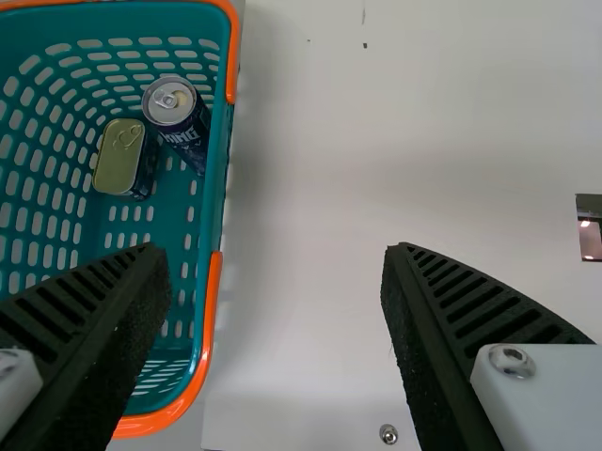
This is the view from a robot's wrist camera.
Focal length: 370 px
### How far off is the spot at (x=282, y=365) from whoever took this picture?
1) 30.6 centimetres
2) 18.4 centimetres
1)

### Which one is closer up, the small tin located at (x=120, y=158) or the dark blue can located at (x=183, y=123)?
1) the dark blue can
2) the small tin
1)

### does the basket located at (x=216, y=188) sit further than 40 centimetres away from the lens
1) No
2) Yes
1)

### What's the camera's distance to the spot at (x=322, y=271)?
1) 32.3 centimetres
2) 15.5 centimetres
1)

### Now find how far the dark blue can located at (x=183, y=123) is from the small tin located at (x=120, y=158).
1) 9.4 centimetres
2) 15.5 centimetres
2)

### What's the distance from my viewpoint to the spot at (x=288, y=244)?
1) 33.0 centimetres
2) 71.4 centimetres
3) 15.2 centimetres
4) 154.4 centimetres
1)

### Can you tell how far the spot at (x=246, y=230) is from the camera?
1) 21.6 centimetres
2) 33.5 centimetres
2)

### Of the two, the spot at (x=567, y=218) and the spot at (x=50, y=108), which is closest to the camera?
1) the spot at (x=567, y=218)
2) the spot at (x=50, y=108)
1)

